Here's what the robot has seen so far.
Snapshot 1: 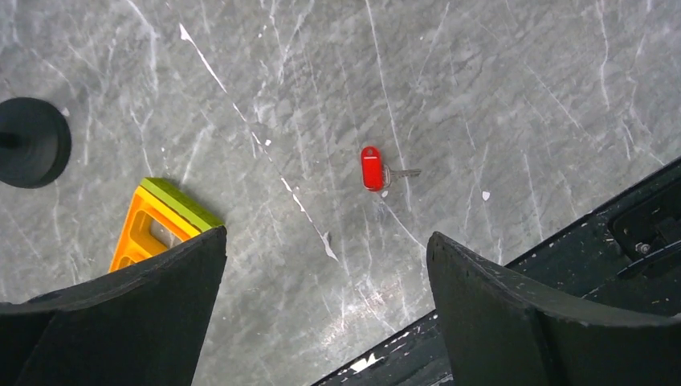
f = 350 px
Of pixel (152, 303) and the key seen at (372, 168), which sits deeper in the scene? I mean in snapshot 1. The key seen at (372, 168)
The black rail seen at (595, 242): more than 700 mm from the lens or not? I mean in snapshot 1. No
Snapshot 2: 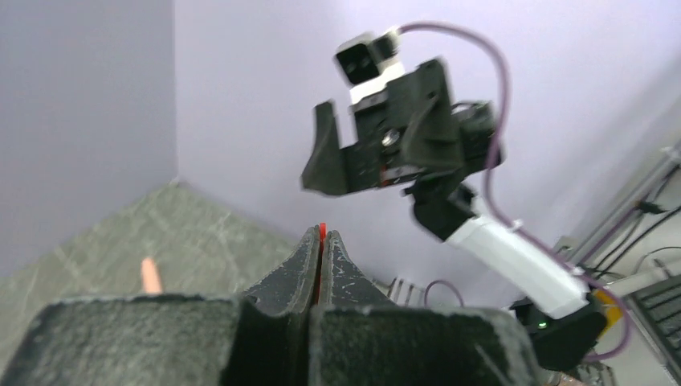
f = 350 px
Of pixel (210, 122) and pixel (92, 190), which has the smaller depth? Pixel (92, 190)
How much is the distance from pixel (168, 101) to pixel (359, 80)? 699 mm
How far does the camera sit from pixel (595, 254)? 673 mm
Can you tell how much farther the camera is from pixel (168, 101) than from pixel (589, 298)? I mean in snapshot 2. 469 mm
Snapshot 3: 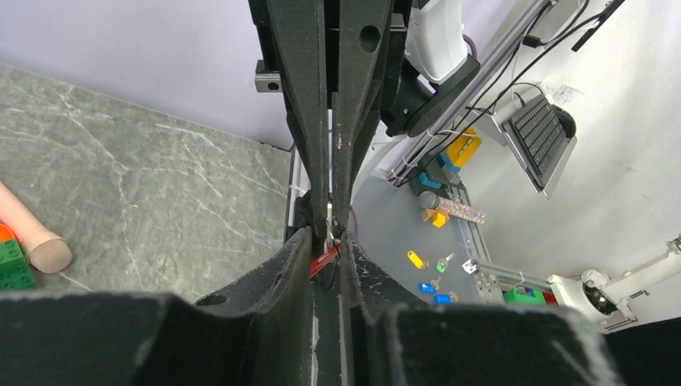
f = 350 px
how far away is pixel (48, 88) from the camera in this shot 694 mm
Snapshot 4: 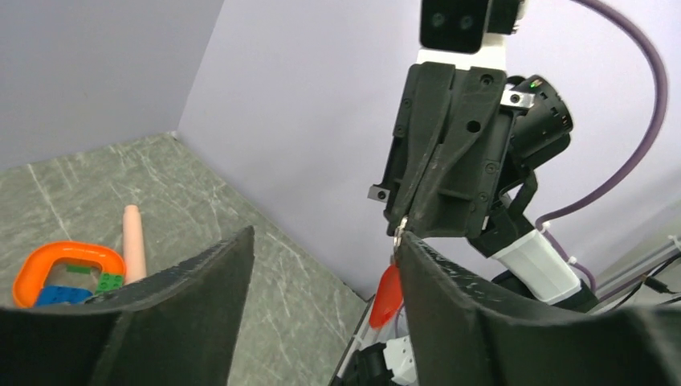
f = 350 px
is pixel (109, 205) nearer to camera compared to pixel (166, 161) Yes
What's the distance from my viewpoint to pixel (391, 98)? 731 mm
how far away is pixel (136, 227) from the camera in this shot 648 mm
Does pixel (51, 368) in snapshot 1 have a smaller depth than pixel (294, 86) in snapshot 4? Yes
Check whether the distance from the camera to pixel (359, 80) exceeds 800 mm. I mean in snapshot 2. No
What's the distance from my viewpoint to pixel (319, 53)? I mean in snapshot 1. 385 mm
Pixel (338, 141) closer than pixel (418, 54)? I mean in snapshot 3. Yes
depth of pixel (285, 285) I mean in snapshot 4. 783 mm
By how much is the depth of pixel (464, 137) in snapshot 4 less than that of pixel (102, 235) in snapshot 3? 379 mm
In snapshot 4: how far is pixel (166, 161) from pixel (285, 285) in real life 425 mm
